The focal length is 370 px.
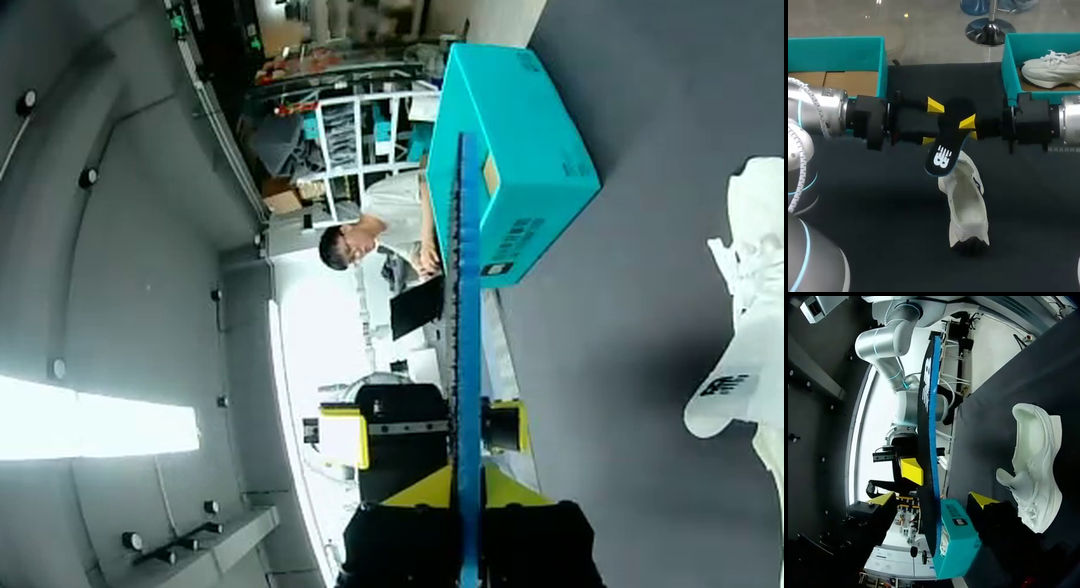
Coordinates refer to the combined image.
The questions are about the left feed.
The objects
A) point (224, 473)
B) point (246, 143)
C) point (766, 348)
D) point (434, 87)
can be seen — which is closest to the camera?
point (766, 348)

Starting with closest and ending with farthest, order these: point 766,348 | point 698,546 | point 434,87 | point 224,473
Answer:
point 766,348, point 698,546, point 434,87, point 224,473

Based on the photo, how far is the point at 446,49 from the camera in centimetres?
295.1

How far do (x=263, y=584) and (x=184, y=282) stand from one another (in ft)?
13.583

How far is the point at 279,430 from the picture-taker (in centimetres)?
456.6

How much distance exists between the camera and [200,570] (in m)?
2.145

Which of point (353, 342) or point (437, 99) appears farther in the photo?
point (353, 342)

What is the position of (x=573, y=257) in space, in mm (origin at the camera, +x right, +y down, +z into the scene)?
(261, -59, 487)

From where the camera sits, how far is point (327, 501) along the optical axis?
13.833ft

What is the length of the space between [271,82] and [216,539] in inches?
167.00

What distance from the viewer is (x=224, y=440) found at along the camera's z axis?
4288 millimetres

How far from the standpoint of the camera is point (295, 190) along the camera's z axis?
4791mm

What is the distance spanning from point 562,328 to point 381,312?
12.948 ft

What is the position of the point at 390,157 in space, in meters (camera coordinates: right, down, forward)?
(-0.071, -1.556, 4.019)

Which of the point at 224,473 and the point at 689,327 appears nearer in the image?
the point at 689,327

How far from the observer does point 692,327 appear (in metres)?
0.265

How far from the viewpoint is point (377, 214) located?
1726mm

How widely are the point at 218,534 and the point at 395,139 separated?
452.2cm

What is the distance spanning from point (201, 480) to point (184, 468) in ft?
1.249

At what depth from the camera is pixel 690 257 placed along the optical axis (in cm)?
26.1

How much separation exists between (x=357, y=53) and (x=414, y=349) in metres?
3.940

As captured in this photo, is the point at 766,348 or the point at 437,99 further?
the point at 437,99

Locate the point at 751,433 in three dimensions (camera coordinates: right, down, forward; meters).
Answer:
(0.303, 0.115, 0.182)
